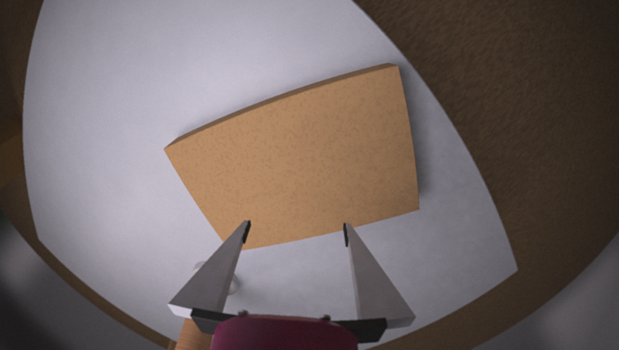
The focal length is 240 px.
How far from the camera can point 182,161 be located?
0.790 ft

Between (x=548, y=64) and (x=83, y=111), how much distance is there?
5.199 feet

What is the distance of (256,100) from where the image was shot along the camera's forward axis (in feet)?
0.790

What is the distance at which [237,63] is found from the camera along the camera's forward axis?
0.221 metres

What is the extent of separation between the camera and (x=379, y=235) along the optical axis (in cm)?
33.4

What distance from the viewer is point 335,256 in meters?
0.358

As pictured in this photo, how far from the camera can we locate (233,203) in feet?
0.877

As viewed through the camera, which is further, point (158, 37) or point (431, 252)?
point (431, 252)

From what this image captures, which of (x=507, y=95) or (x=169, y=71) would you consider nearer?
(x=169, y=71)

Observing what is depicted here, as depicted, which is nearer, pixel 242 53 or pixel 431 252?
pixel 242 53

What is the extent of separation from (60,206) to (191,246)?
40.2 centimetres

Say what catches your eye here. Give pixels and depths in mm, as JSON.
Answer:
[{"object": "box", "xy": [305, 160], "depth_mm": 236}]

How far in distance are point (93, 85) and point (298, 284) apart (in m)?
0.465

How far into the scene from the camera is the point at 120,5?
17.3 centimetres

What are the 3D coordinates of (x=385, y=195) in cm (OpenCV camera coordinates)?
(8.4, 2.2, 25.5)

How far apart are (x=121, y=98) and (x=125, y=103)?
0.41 inches

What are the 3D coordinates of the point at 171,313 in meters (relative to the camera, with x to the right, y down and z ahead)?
(-0.402, 0.402, 0.535)

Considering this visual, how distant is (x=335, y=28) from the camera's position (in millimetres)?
201
